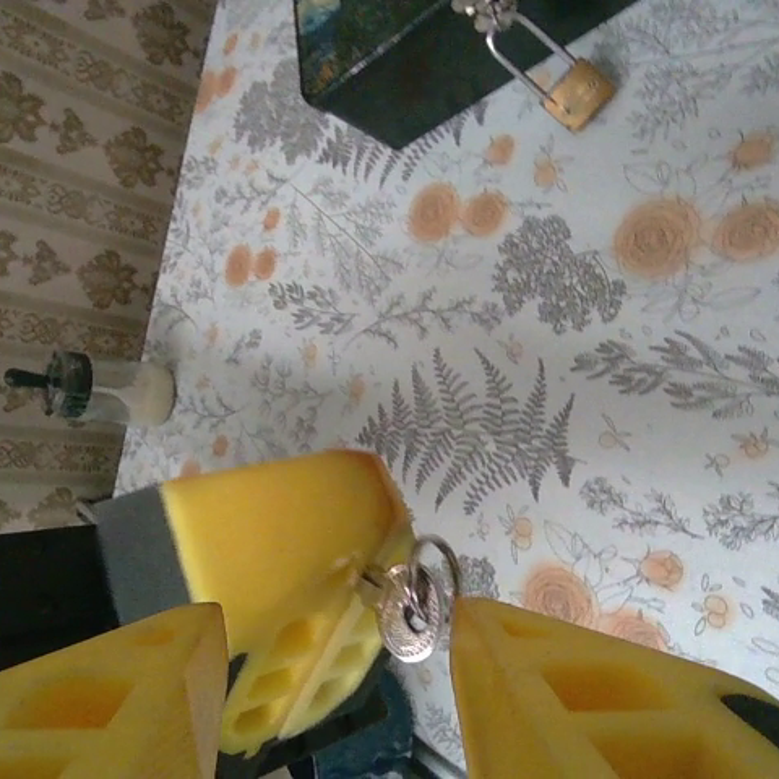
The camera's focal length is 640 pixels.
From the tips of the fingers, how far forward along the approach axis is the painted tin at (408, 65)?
That'd be 341 mm.
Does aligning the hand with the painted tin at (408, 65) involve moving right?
yes
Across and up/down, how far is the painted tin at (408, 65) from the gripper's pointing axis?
Go 46 mm right and 87 mm up.
